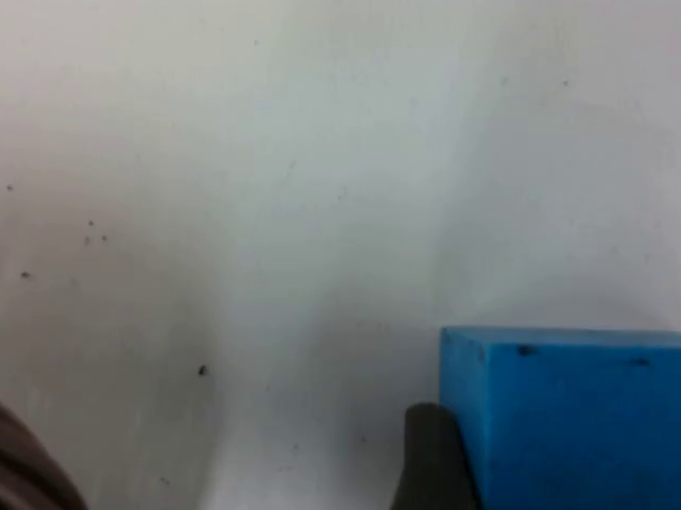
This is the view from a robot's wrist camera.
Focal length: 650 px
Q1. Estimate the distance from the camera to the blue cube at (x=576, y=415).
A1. Estimated at 3.4 inches.

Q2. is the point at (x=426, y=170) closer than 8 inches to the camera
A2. yep

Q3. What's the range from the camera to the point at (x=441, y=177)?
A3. 5.5 inches.

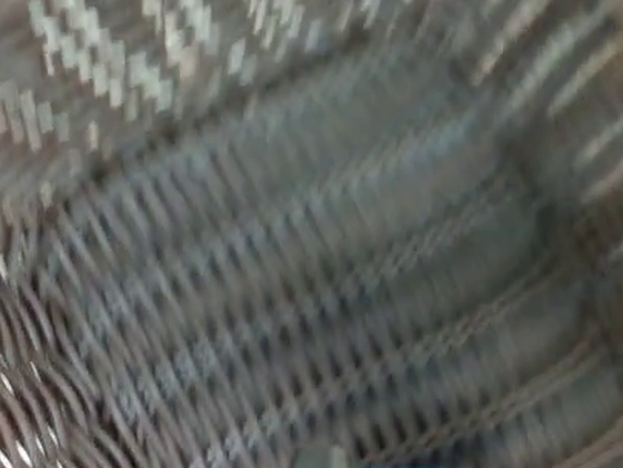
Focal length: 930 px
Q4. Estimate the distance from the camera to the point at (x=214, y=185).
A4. Estimated at 9.6 inches.

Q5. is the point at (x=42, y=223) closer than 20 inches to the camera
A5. yep

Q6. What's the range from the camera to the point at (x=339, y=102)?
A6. 9.7 inches.

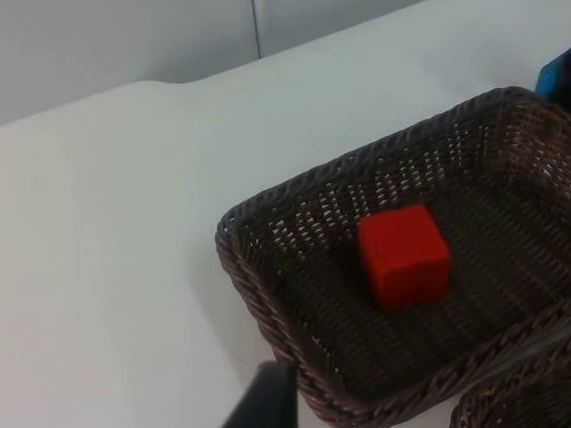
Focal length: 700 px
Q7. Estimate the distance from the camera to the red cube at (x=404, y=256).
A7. Estimated at 18.4 inches.

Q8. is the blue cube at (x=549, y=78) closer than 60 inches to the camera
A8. yep

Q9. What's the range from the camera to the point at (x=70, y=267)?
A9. 22.3 inches.

